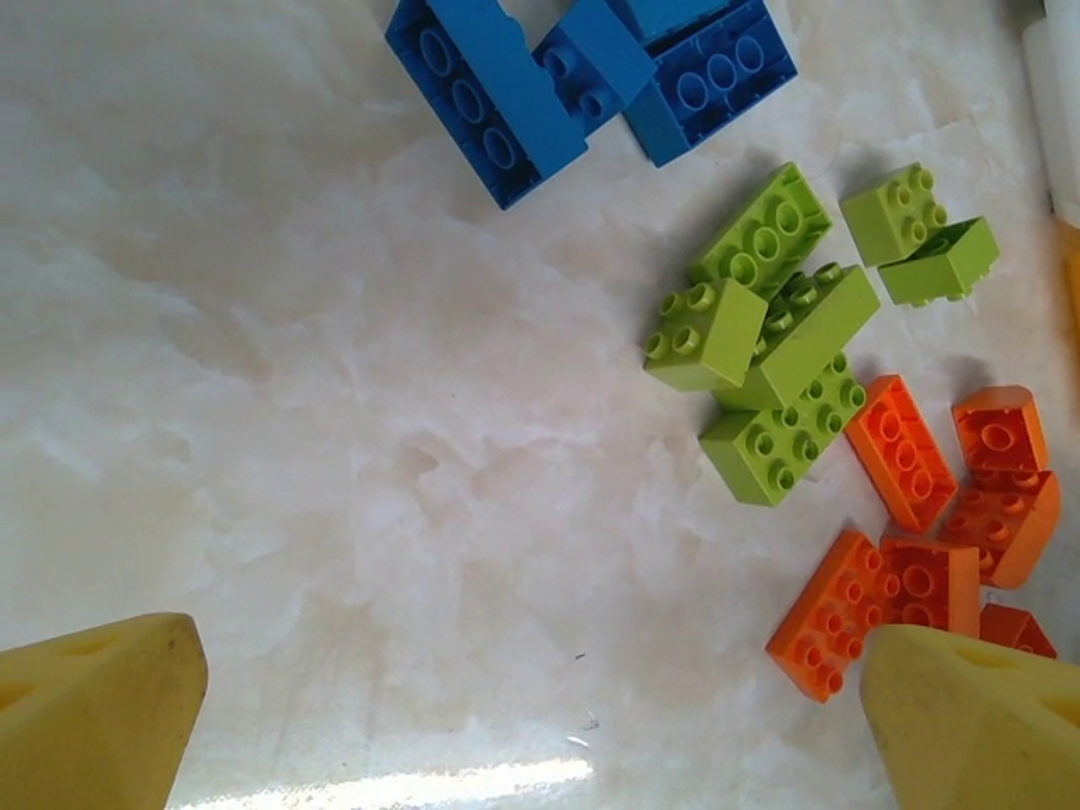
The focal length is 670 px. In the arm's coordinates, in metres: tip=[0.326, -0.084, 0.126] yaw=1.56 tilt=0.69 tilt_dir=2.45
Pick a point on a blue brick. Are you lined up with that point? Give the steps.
Blue brick: pixel (598, 66)
Going straight down, the gripper lands at: (357, 548)
Error right in the image ≈ 0.059 m
Error up in the image ≈ 0.144 m
Image right, in the arm's axes = (cos(yaw), sin(yaw)) = (cos(1.56), sin(1.56)) = (0.011, 1.000)
Image up, in the arm's axes = (-sin(yaw), cos(yaw)) = (-1.000, 0.011)
Move = error right × image right + error up × image up = 0.059 × (0.011, 1.000) + 0.144 × (-1.000, 0.011) = (-0.143, 0.061) m
Goal = tip + move = (0.326, -0.084) + (-0.143, 0.061) = (0.183, -0.023) m
Distance to move = √((-0.143)² + 0.061²) = 0.155 m
Lined up (within 0.02 m)? 0.155 ≥ 0.02, so no
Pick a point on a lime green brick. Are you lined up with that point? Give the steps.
Lime green brick: pixel (770, 237)
Going straight down, the gripper lands at: (357, 548)
Error right in the image ≈ 0.149 m
Error up in the image ≈ 0.111 m
Image right, in the arm's axes = (cos(yaw), sin(yaw)) = (cos(1.56), sin(1.56)) = (0.011, 1.000)
Image up, in the arm's axes = (-sin(yaw), cos(yaw)) = (-1.000, 0.011)
Move = error right × image right + error up × image up = 0.149 × (0.011, 1.000) + 0.111 × (-1.000, 0.011) = (-0.109, 0.150) m
Goal = tip + move = (0.326, -0.084) + (-0.109, 0.150) = (0.217, 0.066) m
Distance to move = √((-0.109)² + 0.150²) = 0.185 m
Lined up (within 0.02 m)? 0.185 ≥ 0.02, so no
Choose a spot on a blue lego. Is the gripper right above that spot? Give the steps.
Blue lego: pixel (463, 51)
Going straight down, the gripper lands at: (357, 548)
Error right in the image ≈ 0.018 m
Error up in the image ≈ 0.137 m
Image right, in the arm's axes = (cos(yaw), sin(yaw)) = (cos(1.56), sin(1.56)) = (0.011, 1.000)
Image up, in the arm's axes = (-sin(yaw), cos(yaw)) = (-1.000, 0.011)
Move = error right × image right + error up × image up = 0.018 × (0.011, 1.000) + 0.137 × (-1.000, 0.011) = (-0.137, 0.020) m
Goal = tip + move = (0.326, -0.084) + (-0.137, 0.020) = (0.189, -0.064) m
Distance to move = √((-0.137)² + 0.020²) = 0.138 m
Lined up (within 0.02 m)? 0.138 ≥ 0.02, so no
